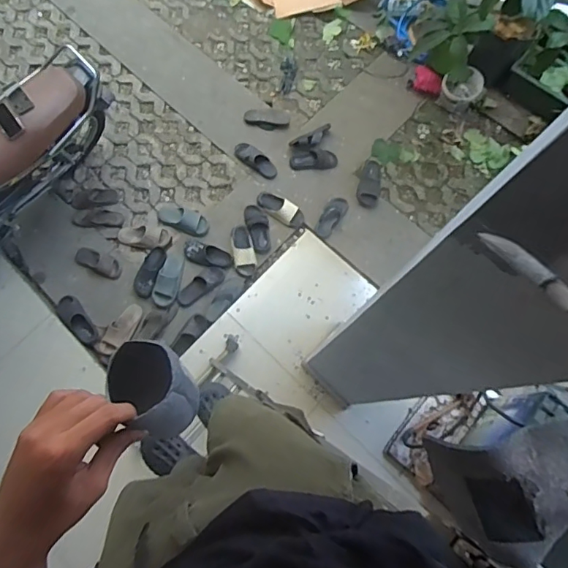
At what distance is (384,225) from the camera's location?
8.248 feet

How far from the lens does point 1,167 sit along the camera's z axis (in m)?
1.81

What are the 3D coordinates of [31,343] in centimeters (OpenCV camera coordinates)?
(-114.1, 26.4, 217.5)

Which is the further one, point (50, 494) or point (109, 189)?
point (109, 189)

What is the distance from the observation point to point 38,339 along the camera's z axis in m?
2.18

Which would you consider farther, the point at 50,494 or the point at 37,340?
the point at 37,340

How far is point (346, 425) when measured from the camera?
2.24m

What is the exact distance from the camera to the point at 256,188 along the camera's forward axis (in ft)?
8.18

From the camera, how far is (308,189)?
8.266ft

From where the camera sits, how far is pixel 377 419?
222.8 cm

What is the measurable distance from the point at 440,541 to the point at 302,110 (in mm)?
2359

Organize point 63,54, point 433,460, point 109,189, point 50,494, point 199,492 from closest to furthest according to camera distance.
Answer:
point 50,494, point 199,492, point 433,460, point 63,54, point 109,189

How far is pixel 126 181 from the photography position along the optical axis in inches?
98.11

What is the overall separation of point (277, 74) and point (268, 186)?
0.72 m

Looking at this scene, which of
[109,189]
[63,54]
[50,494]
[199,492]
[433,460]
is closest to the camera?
[50,494]

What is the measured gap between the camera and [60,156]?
84.66 inches

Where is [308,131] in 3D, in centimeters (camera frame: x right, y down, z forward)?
(12.4, -82.3, 258.8)

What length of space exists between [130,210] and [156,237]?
7.89 inches

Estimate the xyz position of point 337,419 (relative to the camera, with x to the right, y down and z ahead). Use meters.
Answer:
(0.218, 0.570, 2.239)

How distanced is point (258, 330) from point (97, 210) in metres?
1.01

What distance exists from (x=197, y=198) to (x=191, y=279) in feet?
1.48

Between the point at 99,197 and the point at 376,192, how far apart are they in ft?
4.63

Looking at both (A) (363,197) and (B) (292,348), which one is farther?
(A) (363,197)
